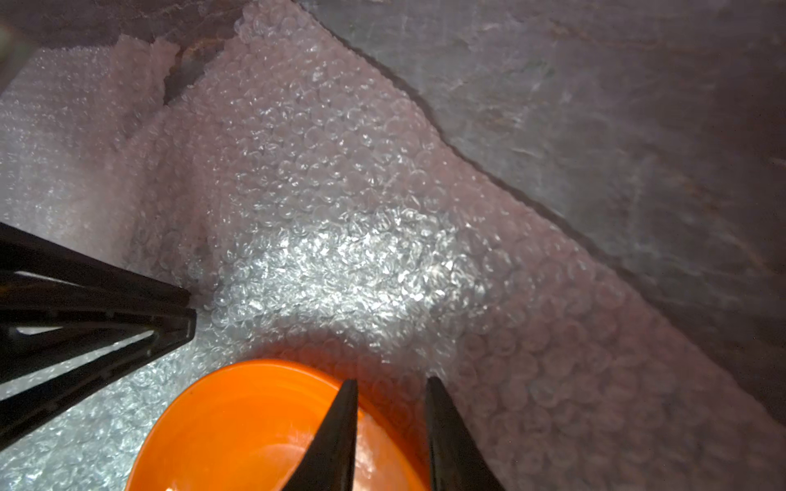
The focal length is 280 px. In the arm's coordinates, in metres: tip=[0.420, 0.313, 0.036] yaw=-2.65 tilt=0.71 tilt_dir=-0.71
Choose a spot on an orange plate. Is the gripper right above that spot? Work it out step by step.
Orange plate: pixel (230, 437)
Where the gripper would land: (403, 381)
Error right in the image ≈ -0.076 m
Error up in the image ≈ -0.026 m
Image right, in the arm's axes = (cos(yaw), sin(yaw)) = (cos(-2.65), sin(-2.65)) = (-0.882, -0.472)
Image up, in the arm's axes = (-sin(yaw), cos(yaw)) = (0.472, -0.882)
Move = error right × image right + error up × image up = -0.076 × (-0.882, -0.472) + (-0.026) × (0.472, -0.882) = (0.055, 0.059) m
Target = tip + move = (0.420, 0.313) + (0.055, 0.059) = (0.475, 0.372) m
Distance to move = √(0.055² + 0.059²) = 0.081 m
Lined up (within 0.02 m)? 0.081 ≥ 0.02, so no
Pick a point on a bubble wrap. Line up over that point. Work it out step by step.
Bubble wrap: pixel (356, 258)
Where the gripper would land: (403, 381)
Error right in the image ≈ -0.021 m
Error up in the image ≈ 0.048 m
Image right, in the arm's axes = (cos(yaw), sin(yaw)) = (cos(-2.65), sin(-2.65)) = (-0.882, -0.472)
Image up, in the arm's axes = (-sin(yaw), cos(yaw)) = (0.472, -0.882)
Move = error right × image right + error up × image up = -0.021 × (-0.882, -0.472) + 0.048 × (0.472, -0.882) = (0.041, -0.032) m
Target = tip + move = (0.420, 0.313) + (0.041, -0.032) = (0.461, 0.281) m
Distance to move = √(0.041² + (-0.032)²) = 0.052 m
Lined up before moving (within 0.02 m)? 0.052 ≥ 0.02, so no
